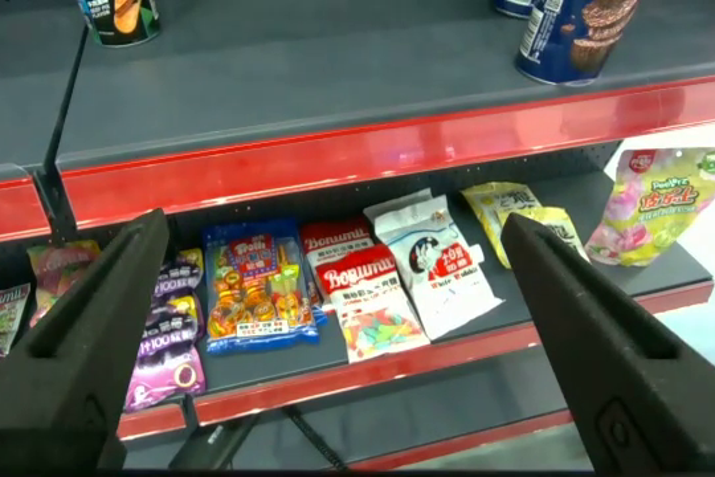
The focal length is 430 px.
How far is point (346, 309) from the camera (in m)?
0.646
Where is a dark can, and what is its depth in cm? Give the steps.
Pixel: (122, 20)
Opposite edges: (88, 23), (158, 23)
Apparent size = 158 − 88 = 70 px
Actual size ≈ 6.2 cm
Distance from the camera = focal length × actual size ÷ apparent size = 430 × 6.2 ÷ 70 = 38.1 cm
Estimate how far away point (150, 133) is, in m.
0.303
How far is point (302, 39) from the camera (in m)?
0.402
